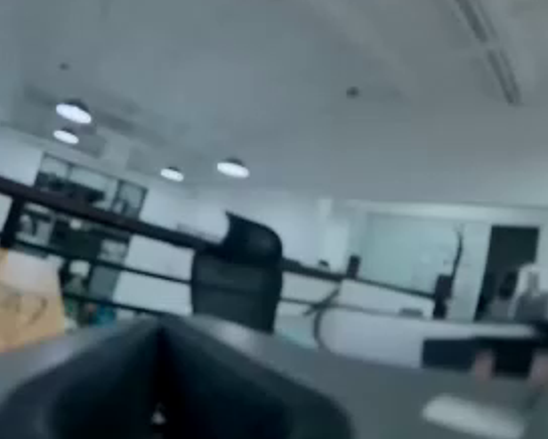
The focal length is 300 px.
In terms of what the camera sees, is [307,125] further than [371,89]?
Yes

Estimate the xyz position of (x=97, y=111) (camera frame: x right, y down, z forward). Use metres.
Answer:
(-3.464, -2.170, 5.118)

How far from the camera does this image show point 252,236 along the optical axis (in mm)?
1183

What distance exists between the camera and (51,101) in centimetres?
470.1

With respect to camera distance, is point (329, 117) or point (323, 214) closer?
point (329, 117)

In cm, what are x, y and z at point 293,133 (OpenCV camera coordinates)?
(39.3, -153.5, 556.2)

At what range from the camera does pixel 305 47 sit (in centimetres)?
347.5

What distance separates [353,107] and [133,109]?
389.7 cm

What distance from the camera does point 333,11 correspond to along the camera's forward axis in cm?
292.8

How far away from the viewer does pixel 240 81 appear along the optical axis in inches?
164.57

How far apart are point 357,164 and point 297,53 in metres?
2.316

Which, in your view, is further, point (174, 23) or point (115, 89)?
point (115, 89)

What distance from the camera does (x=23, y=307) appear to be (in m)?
0.534

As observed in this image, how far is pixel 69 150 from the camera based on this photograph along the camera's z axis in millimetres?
6076

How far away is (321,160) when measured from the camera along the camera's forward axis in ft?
18.252

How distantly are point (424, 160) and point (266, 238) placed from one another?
4.328 meters

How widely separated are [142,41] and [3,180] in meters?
3.390
